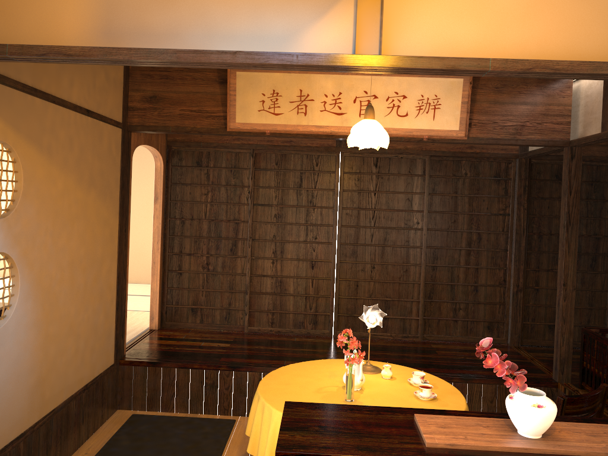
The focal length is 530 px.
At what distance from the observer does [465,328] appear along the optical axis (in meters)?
5.71

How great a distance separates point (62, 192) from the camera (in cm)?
349

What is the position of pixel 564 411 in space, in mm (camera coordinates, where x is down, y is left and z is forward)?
(997, -1305, 2638)

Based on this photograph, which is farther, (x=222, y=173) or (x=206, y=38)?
(x=222, y=173)

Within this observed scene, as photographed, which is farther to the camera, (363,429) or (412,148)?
(412,148)

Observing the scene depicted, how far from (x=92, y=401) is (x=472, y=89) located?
157 inches

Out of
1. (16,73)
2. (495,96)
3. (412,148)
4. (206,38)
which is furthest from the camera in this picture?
(412,148)

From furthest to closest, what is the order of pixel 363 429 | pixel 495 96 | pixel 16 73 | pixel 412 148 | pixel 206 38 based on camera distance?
pixel 412 148 > pixel 495 96 > pixel 16 73 > pixel 206 38 > pixel 363 429

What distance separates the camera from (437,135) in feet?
14.6

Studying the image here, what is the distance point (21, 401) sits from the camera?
3115 mm

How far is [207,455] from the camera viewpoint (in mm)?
3845

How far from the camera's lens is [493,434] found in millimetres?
2079

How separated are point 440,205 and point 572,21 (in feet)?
11.7

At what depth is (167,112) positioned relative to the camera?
4562mm

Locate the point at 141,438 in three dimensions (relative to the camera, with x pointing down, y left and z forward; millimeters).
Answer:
(1748, 1257, 4075)

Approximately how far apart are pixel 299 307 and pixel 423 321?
1338 mm

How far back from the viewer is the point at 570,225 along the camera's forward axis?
4.44 metres

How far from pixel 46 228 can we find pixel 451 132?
10.4 ft

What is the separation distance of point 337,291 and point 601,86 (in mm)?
3115

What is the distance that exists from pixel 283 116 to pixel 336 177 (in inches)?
54.1

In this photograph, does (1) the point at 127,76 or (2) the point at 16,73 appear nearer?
(2) the point at 16,73

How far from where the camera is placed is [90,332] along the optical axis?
402cm

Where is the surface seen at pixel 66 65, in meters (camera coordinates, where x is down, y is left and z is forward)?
(-0.98, 1.57, 3.49)
